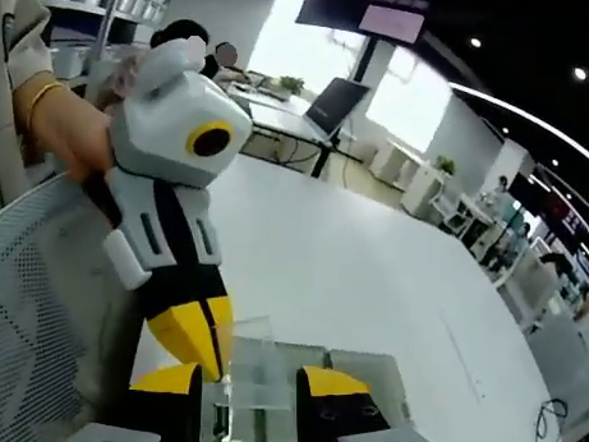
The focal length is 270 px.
The distance from the camera to the divider at [252, 346] is 0.13 m.
Measured point to point, point [443, 318] and the divider at [252, 346] are 0.54 m apart.
The distance from the camera to point [409, 400] is 0.30 m.
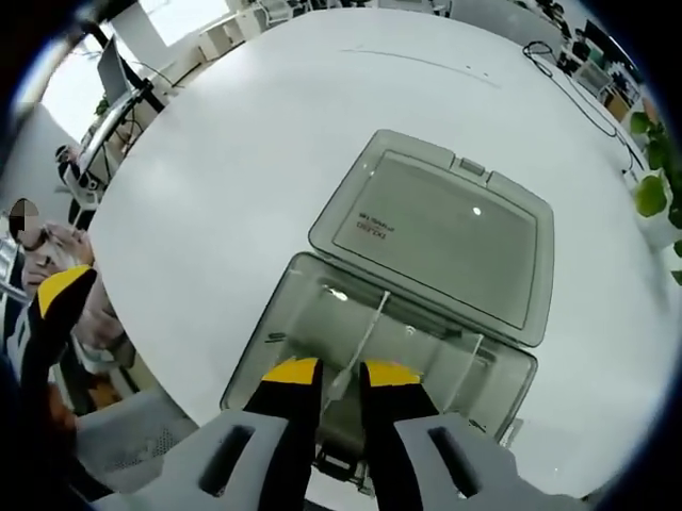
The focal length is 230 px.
The distance from the camera to point [484, 212] is 0.13 m.
Measured point to point, point [338, 376] and the box at [319, 310] are 0.05 m apart.
The distance from the camera to the box at [319, 310] is 0.16 m.
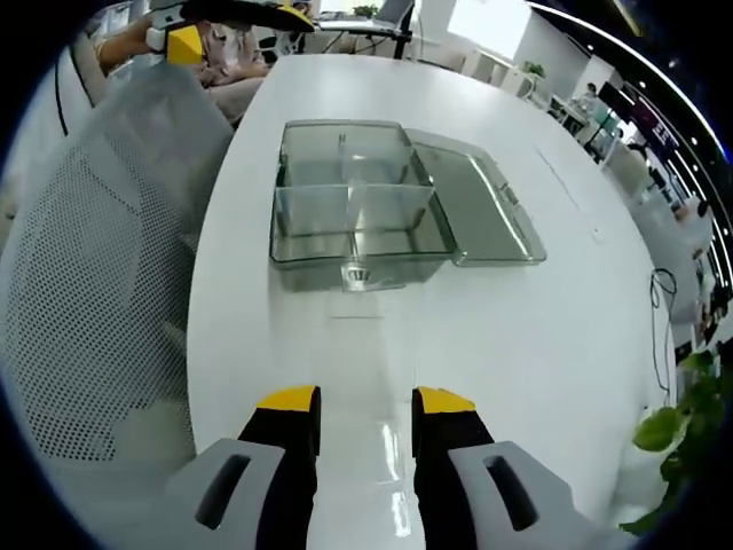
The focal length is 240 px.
The distance from the camera to point [397, 313] is 0.17 m.
Measured point to point, point [481, 199] and point [430, 245] are 0.09 m apart.
The distance from the camera to the box at [355, 205] is 0.17 m.
